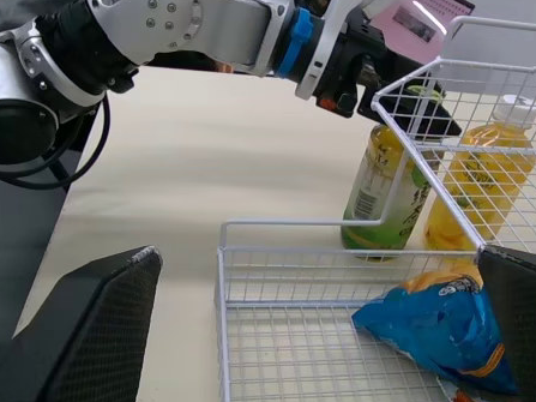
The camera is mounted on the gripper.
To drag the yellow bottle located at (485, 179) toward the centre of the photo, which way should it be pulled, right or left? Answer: Left.
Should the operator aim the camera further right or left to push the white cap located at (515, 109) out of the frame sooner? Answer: Left.
